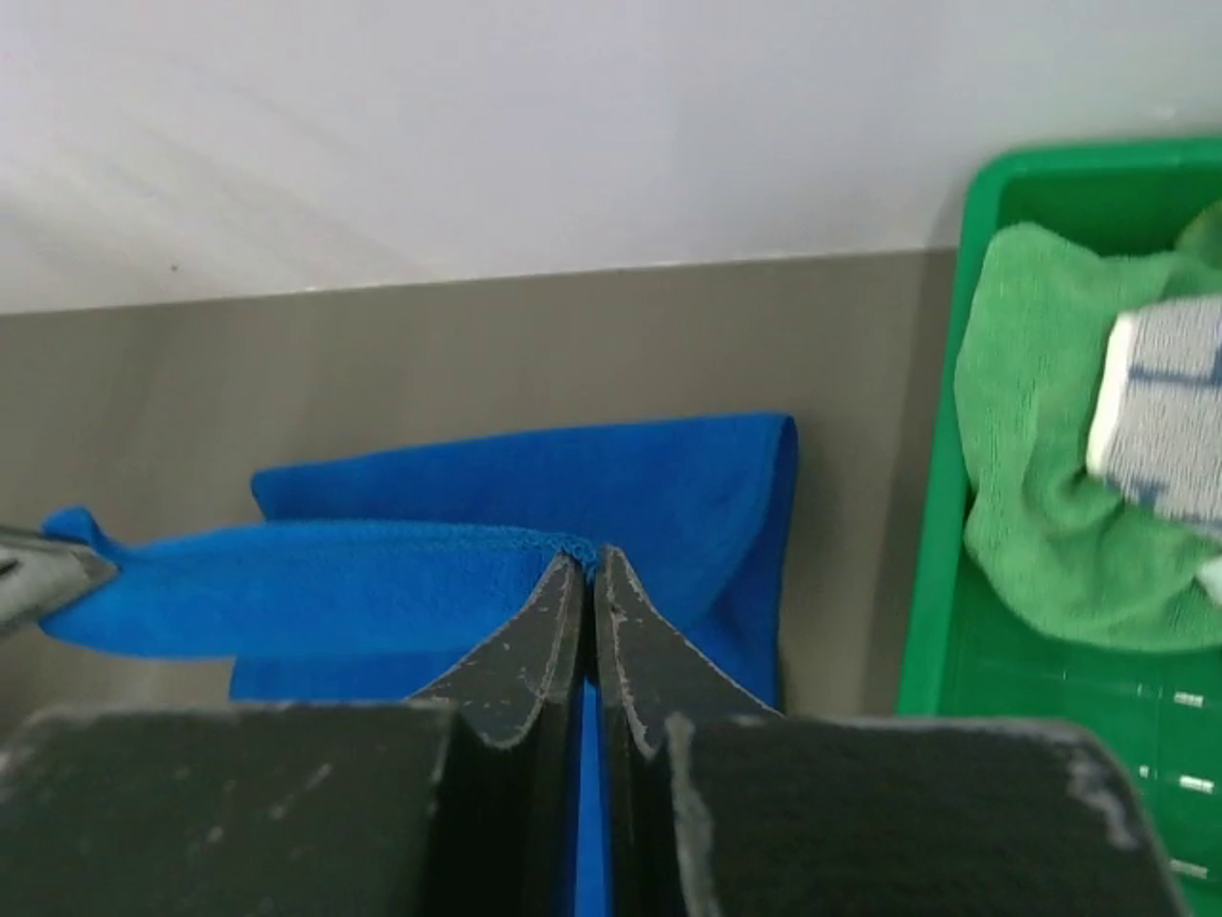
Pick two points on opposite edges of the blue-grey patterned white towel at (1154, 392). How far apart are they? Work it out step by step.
Real span ≈ 6.0 cm
Opposite edges: (1154, 304), (1154, 511)
Span in the image = 511 − 304 = 207 px
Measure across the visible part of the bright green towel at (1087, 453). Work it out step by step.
Real span ≈ 12.6 cm
Opposite edges: (1087, 249), (1087, 644)
Span in the image = 644 − 249 = 395 px
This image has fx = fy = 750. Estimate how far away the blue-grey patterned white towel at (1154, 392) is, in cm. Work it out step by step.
Depth = focal length × real span / span in the image = 750 × 6.0 / 207 = 21.7 cm
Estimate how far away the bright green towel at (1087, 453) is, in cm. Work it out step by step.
Depth = focal length × real span / span in the image = 750 × 12.6 / 395 = 23.9 cm
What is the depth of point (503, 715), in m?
0.072
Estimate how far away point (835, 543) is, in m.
0.302
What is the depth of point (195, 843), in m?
0.030
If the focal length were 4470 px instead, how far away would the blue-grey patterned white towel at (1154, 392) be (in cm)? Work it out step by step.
Depth = focal length × real span / span in the image = 4470 × 6.0 / 207 = 129.6 cm
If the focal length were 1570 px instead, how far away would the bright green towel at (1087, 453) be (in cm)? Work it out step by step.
Depth = focal length × real span / span in the image = 1570 × 12.6 / 395 = 50.1 cm
